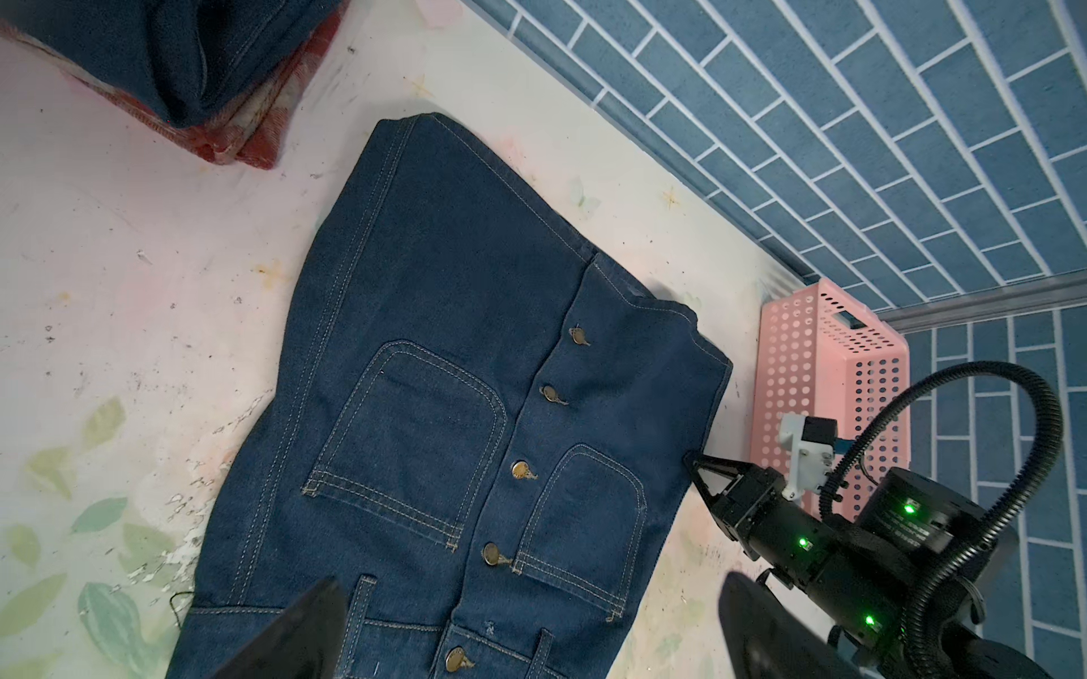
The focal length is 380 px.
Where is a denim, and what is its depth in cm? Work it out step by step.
Position in the image: (450, 281)
Endpoints: (277, 387), (668, 531)
Size in the image = sqrt((668 - 277)**2 + (531 - 387)**2) = 417 px
Actual size ~ 41.0 cm
Distance = focal length * actual size / size in the image = 380 * 41.0 / 417 = 37.4 cm
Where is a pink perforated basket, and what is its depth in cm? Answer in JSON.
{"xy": [832, 369], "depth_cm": 65.3}
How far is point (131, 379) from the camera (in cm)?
25.4
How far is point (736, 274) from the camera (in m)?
0.565
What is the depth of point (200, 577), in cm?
25.6
